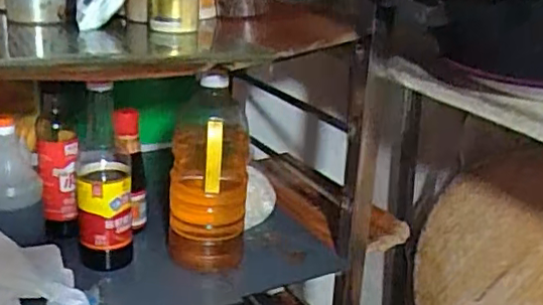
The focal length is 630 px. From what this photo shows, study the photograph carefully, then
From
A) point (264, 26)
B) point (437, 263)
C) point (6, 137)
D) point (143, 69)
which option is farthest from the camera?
point (437, 263)

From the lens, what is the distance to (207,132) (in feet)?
2.65

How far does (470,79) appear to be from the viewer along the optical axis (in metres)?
0.71

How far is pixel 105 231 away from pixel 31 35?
0.31m

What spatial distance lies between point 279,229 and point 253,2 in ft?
1.15

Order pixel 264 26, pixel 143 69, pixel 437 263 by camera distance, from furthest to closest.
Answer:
pixel 437 263 → pixel 264 26 → pixel 143 69

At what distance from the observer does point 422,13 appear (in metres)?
0.65

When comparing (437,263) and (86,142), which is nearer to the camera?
(86,142)

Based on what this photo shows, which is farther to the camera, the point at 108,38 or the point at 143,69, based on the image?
the point at 108,38

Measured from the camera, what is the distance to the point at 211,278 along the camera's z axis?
34.26 inches

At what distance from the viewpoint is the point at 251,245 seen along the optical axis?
96.5 cm

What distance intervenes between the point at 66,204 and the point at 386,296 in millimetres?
704

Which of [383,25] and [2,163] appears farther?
[2,163]

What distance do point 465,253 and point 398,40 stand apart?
423mm

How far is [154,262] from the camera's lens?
912 millimetres

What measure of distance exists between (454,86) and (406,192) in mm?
514

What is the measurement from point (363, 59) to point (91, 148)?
42.0 centimetres

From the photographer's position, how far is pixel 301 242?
0.96m

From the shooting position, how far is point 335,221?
103.3 centimetres

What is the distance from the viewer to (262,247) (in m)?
0.96

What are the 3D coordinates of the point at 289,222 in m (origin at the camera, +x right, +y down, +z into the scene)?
(0.028, 0.113, 1.002)

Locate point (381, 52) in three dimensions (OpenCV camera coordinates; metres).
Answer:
(0.133, -0.122, 0.795)

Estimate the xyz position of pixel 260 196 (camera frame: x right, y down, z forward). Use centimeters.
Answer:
(-1.9, 7.4, 103.5)
